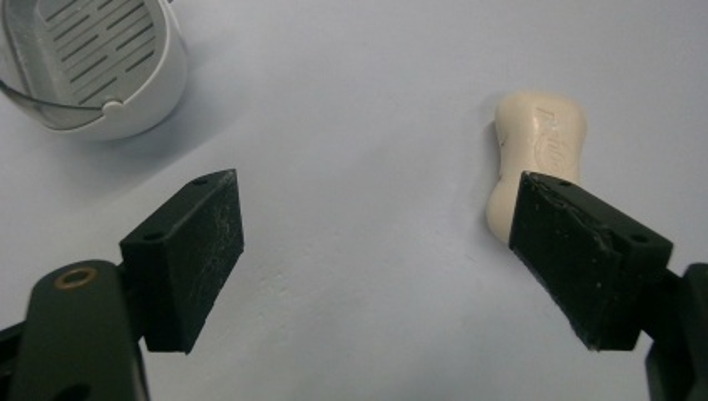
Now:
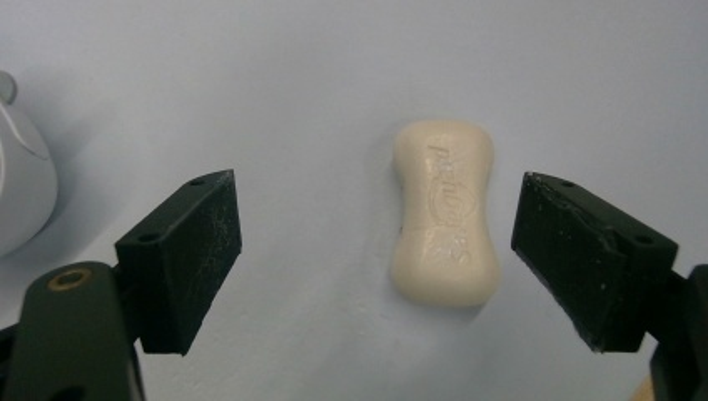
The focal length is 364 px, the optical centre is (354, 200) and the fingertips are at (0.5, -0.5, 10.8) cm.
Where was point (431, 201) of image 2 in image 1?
[537, 153]
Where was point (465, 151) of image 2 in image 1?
[567, 117]
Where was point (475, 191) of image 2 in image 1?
[574, 151]
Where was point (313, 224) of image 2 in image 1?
[410, 167]
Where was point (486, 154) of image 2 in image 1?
[583, 125]
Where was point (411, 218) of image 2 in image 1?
[514, 166]
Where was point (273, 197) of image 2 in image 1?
[375, 138]
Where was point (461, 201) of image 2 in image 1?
[563, 157]
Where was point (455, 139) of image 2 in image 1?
[560, 106]
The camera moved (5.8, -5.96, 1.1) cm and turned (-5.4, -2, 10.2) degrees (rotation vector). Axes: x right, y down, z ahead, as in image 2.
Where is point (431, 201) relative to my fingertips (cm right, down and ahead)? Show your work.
Match in image 1: (537, 153)
Lens distortion: small
With the camera's turn undone = (537, 153) rotated by (5.4, 2, -10.2) degrees = (542, 82)
Disparity in y = 82 - 201 = -119 px
Pixels from centre = 82 - 200 = -118 px
Depth = (focal length × move down - pixels from centre × move ahead) / disparity = (364 × (-5.96) - (-118) × 1.1) / (-119) = (-2169.44 - (-129.8)) / (-119) = -2039.64 / (-119) = 17.1 cm
Right of the camera = (x - centre x) × depth / focal length = (431 - 354) × 17.1 / 364 = 3.6 cm
Down from the camera = (y - centre y) × depth / focal length = (201 - 200) × 17.1 / 364 = 0.0 cm
From the fingertips = (right, down, depth) - fingertips = (3.6, 0.0, 17.1) - (0.5, -0.5, 10.8) = (3.1, 0.5, 6.3) cm
Would closing now pinch that exact spot? no
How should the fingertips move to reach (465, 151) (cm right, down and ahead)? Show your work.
Match in image 1: (567, 117)
Lens distortion: small
With the camera's turn undone = (567, 117) rotated by (5.4, 2, -10.2) degrees = (569, 38)
Disparity in y = 38 - 151 = -113 px
Pixels from centre = 38 - 200 = -162 px
Depth = (focal length × move down - pixels from centre × move ahead) / disparity = (364 × (-5.96) - (-162) × 1.1) / (-113) = (-2169.44 - (-178.2)) / (-113) = -1991.24 / (-113) = 17.6 cm
Right of the camera = (x - centre x) × depth / focal length = (465 - 354) × 17.6 / 364 = 5.4 cm
Down from the camera = (y - centre y) × depth / focal length = (151 - 200) × 17.6 / 364 = -2.4 cm
From the fingertips = (right, down, depth) - fingertips = (5.4, -2.4, 17.6) - (0.5, -0.5, 10.8) = (4.9, -1.9, 6.8) cm
Would closing now pinch that exact spot? no
